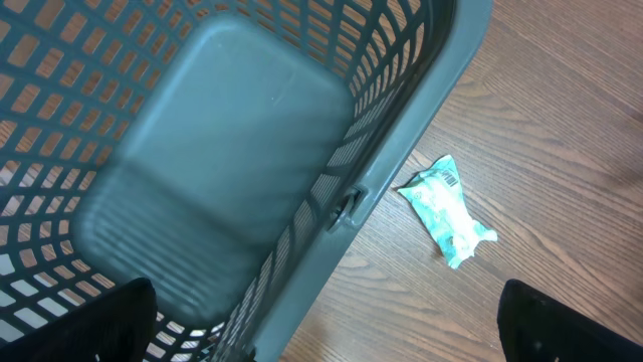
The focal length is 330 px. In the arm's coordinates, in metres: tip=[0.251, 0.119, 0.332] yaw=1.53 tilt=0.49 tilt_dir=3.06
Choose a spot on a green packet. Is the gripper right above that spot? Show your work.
Green packet: at (432, 191)
Where the gripper would land: (317, 253)
Gap right in the picture ≈ 0.156 m
Gap up in the picture ≈ 0.034 m
Picture right, in the arm's axes = (cos(yaw), sin(yaw)) = (cos(1.53), sin(1.53)) = (0.041, 0.999)
Picture up, in the arm's axes = (-sin(yaw), cos(yaw)) = (-0.999, 0.041)
Move = gap right · picture right + gap up · picture up = 0.156 · (0.041, 0.999) + 0.034 · (-0.999, 0.041) = (-0.028, 0.157) m
New position = tip + move = (0.251, 0.119) + (-0.028, 0.157) = (0.223, 0.276) m
Length of the move = √((-0.028)² + 0.157²) = 0.159 m
Lined up (within 0.02 m)? 0.159 ≥ 0.02, so no
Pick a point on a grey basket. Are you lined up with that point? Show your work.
Grey basket: at (262, 101)
Where the gripper would land: (317, 253)
Gap right in the picture ≈ -0.070 m
Gap up in the picture ≈ 0.147 m
Picture right, in the arm's axes = (cos(yaw), sin(yaw)) = (cos(1.53), sin(1.53)) = (0.041, 0.999)
Picture up, in the arm's axes = (-sin(yaw), cos(yaw)) = (-0.999, 0.041)
Move = gap right · picture right + gap up · picture up = -0.070 · (0.041, 0.999) + 0.147 · (-0.999, 0.041) = (-0.150, -0.064) m
New position = tip + move = (0.251, 0.119) + (-0.150, -0.064) = (0.101, 0.055) m
Length of the move = √((-0.150)² + (-0.064)²) = 0.163 m
Lined up (within 0.02 m)? 0.163 ≥ 0.02, so no
